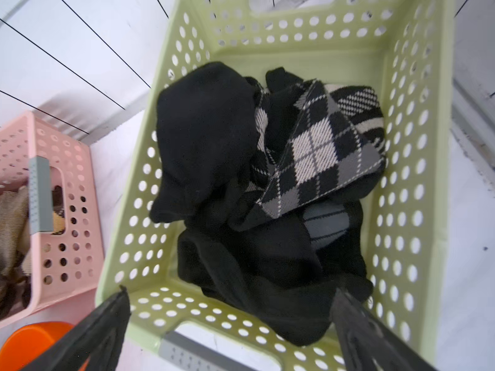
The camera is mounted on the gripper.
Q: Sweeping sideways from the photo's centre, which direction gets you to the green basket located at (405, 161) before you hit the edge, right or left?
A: right
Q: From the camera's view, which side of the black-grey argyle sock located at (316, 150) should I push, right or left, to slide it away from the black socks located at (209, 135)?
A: left
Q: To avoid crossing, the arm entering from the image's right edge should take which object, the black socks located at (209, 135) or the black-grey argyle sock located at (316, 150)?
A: the black-grey argyle sock
